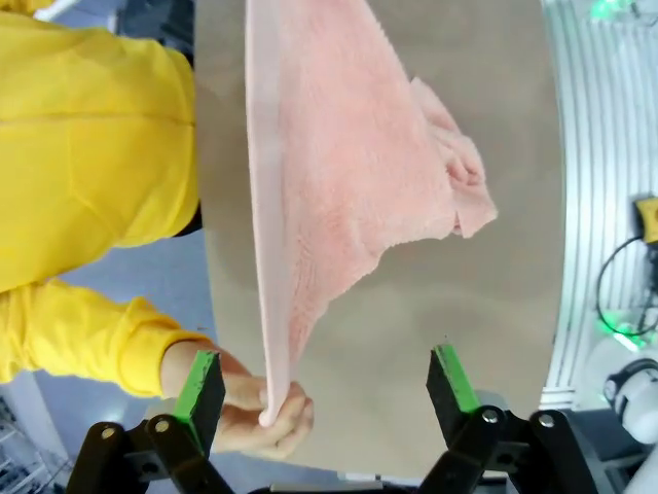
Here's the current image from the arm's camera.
How much distance separates the camera from the towel at 329,175 (meters)?

The camera is 0.351 m from the towel at 329,175.

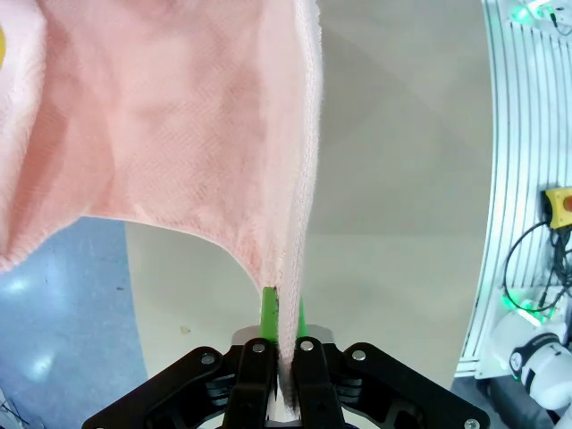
How much distance separates the camera from pixel 364,233 (meters)?

The camera is 0.471 m from pixel 364,233.

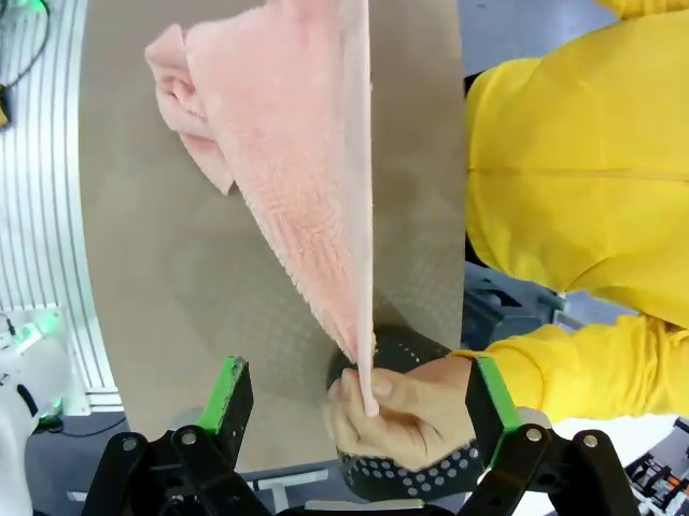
How much distance separates the camera from pixel 505,188 (meters)?

The camera is 0.535 m from pixel 505,188.

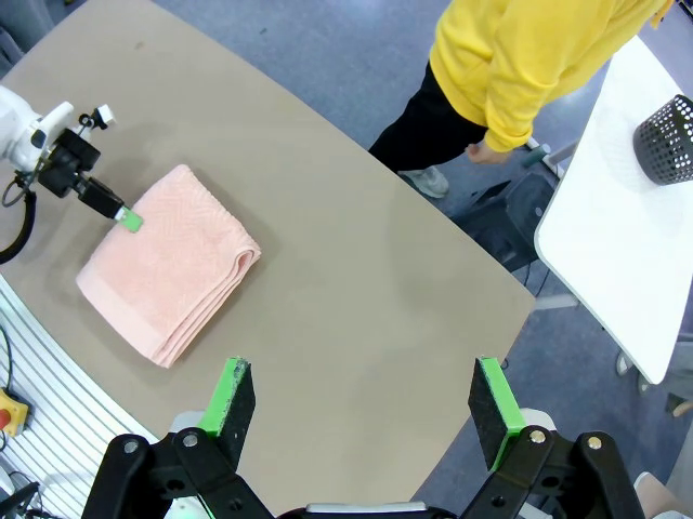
How much distance separates the camera from the towel at 174,261 (meters)?

The camera is 0.529 m from the towel at 174,261.

